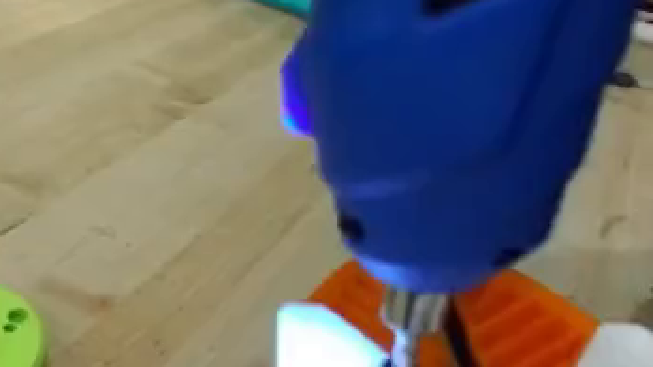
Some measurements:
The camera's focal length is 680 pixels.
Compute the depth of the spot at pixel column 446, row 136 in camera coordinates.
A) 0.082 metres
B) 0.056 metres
A

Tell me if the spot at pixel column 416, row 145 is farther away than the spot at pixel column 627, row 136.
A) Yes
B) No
B

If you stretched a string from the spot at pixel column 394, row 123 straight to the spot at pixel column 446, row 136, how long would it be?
0.006 metres

